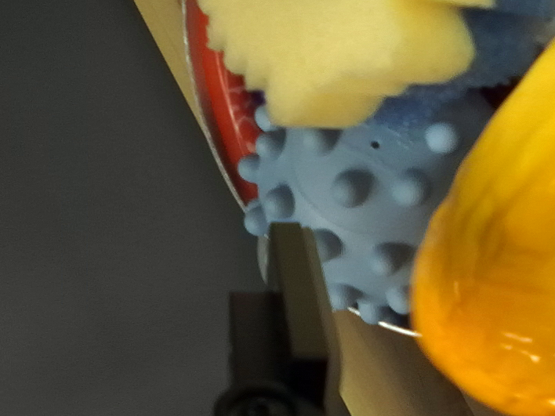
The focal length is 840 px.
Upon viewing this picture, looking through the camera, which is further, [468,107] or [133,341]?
[133,341]

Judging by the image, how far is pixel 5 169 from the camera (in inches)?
18.30

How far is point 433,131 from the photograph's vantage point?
0.202 metres

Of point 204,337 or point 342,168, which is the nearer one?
point 342,168

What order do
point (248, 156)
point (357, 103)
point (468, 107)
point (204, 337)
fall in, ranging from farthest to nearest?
1. point (204, 337)
2. point (248, 156)
3. point (468, 107)
4. point (357, 103)

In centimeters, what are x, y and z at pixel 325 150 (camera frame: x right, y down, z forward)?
(1.1, -1.4, 20.6)

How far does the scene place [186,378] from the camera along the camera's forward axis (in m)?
0.477

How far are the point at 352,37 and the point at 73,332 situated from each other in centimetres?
32.4

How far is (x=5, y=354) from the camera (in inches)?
16.63

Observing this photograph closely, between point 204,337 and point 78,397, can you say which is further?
point 204,337

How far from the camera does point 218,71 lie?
0.881 ft

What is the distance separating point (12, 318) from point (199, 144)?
7.04 inches

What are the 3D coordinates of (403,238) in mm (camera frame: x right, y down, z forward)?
(30, 8, 206)

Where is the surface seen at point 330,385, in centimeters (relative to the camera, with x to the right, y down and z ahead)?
(0.7, 2.4, 11.1)

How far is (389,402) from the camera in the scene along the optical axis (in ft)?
1.588

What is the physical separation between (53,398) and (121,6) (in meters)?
0.273

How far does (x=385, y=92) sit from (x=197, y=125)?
0.385 metres

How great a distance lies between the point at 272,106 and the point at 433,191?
45 mm

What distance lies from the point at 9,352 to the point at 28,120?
0.143 m

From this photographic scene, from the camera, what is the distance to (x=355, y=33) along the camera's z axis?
6.61 inches

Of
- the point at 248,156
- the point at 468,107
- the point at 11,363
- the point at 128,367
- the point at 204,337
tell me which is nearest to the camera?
the point at 468,107

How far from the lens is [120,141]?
517 millimetres

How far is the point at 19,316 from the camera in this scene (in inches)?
17.11
